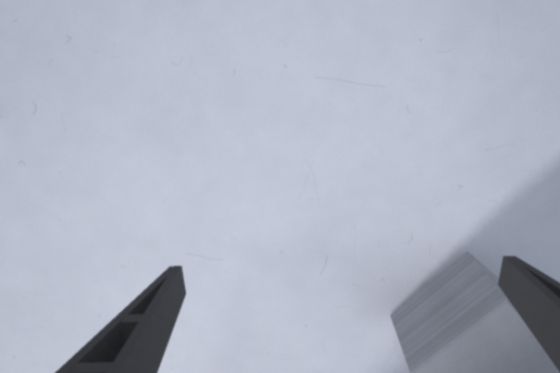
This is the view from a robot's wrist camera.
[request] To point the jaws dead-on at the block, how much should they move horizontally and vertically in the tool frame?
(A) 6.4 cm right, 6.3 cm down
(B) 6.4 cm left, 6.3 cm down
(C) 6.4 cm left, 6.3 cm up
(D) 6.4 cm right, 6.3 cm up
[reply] (A)
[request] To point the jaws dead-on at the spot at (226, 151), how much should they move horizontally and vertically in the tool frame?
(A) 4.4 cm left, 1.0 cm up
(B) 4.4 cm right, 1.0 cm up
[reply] (A)
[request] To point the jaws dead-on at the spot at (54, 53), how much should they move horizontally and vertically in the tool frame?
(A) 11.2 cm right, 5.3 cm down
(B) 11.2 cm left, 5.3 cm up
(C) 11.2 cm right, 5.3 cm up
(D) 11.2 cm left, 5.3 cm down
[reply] (B)
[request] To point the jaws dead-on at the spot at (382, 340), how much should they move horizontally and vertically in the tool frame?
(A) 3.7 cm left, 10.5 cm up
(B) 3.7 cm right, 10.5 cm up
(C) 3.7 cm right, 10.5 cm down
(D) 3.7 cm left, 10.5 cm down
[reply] (C)
